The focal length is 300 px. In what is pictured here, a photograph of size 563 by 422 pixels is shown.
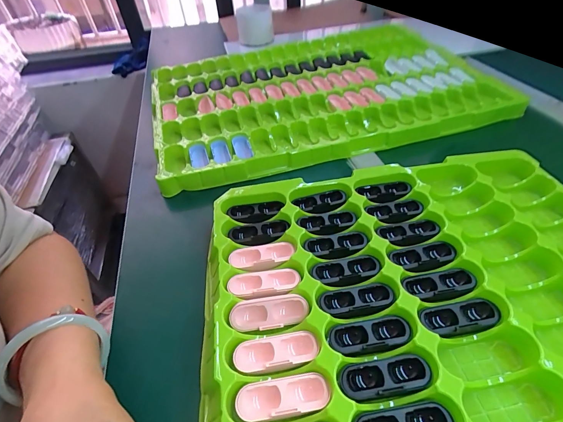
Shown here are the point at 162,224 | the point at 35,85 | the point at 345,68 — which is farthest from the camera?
the point at 35,85

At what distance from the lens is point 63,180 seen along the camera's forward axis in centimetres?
108.5

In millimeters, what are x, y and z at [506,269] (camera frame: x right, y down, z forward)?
(214, 56, 287)

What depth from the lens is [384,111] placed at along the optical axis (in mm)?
491

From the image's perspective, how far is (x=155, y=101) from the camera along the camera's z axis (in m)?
0.513

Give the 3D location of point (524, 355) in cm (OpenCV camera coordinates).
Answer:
(18.6, 11.1, 23.2)

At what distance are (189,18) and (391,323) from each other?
1.762 meters

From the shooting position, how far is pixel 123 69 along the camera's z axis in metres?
1.012

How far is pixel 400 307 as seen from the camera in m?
0.246

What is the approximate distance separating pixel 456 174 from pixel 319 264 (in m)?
0.214

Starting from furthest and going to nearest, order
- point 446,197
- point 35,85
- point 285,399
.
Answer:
point 35,85
point 446,197
point 285,399

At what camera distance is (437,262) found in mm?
285

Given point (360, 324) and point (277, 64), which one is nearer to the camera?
point (360, 324)

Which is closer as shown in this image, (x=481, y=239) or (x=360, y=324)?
(x=360, y=324)

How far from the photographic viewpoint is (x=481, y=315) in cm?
25.1

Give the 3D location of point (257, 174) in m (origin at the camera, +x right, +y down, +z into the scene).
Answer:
(-0.032, -0.049, 0.407)

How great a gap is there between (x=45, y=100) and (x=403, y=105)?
1.138 m

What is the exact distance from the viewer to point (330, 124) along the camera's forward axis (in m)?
0.481

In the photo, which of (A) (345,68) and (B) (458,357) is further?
(A) (345,68)

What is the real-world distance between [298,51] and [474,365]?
63.1 cm

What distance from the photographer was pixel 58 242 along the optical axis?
0.296 m

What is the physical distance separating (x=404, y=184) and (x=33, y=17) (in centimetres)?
177.6

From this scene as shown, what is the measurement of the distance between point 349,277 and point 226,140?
0.274m
